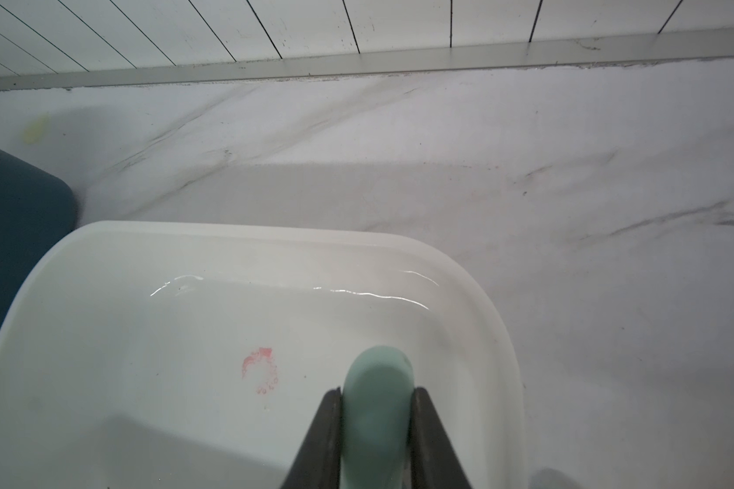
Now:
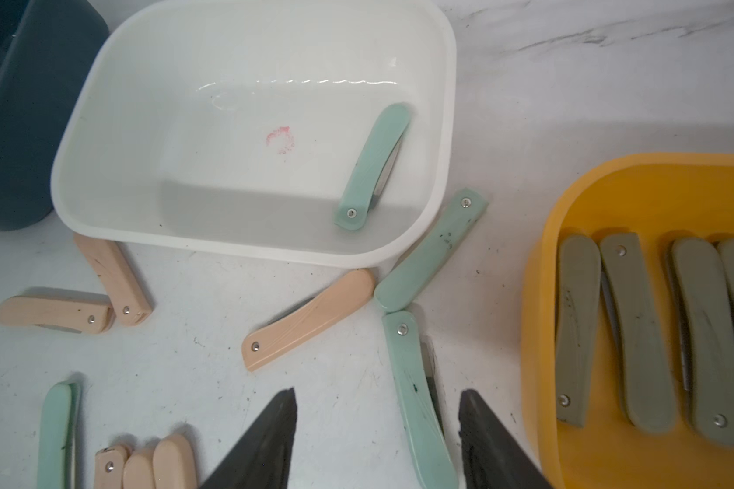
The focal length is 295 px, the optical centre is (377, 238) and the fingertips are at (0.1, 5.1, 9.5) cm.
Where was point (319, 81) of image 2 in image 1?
[310, 287]
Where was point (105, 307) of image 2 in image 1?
out of view
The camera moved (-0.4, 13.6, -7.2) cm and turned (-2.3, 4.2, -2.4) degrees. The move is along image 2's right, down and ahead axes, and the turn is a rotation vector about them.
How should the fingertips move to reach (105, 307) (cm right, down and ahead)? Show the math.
Same point in image 1: out of view, so can't triangulate
Depth by eye ≈ 21.8 cm
Right of the camera ≈ -20.1 cm
Down from the camera ≈ 4.8 cm
Offset = (right, down, depth) - fingertips = (-20.1, 4.8, 21.8) - (0.1, 5.1, 9.5) = (-20.2, -0.3, 12.3) cm
Would closing now pinch that exact spot? no
